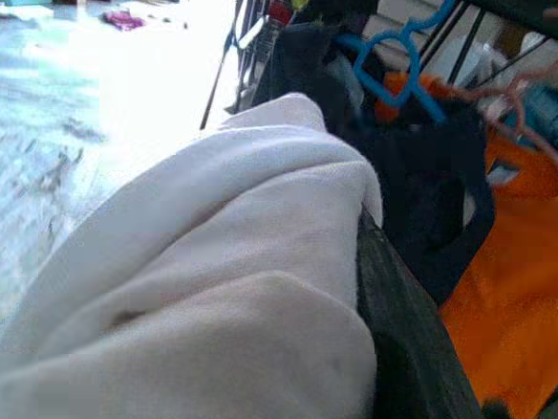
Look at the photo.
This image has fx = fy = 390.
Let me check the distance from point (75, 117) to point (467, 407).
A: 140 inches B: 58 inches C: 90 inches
B

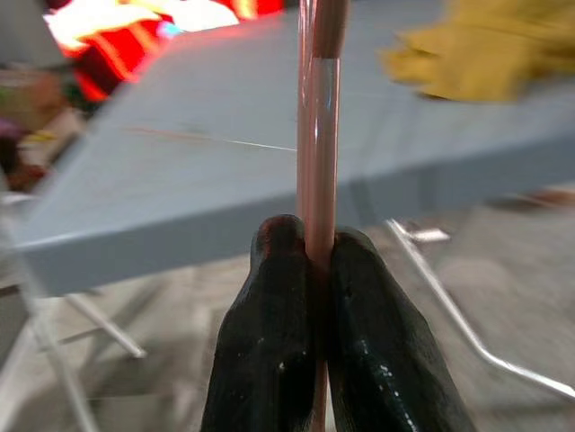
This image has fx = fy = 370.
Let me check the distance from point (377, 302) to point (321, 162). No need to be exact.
1 inch

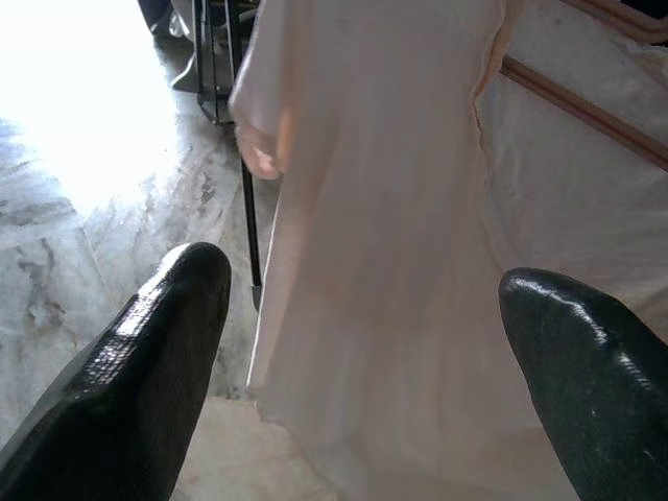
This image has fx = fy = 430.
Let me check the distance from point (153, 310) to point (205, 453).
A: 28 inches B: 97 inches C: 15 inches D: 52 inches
A

